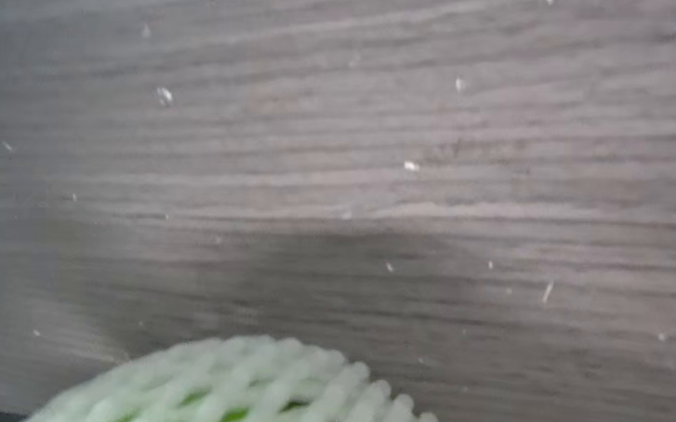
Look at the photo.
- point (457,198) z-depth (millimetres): 106
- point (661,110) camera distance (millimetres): 86
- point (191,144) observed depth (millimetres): 146
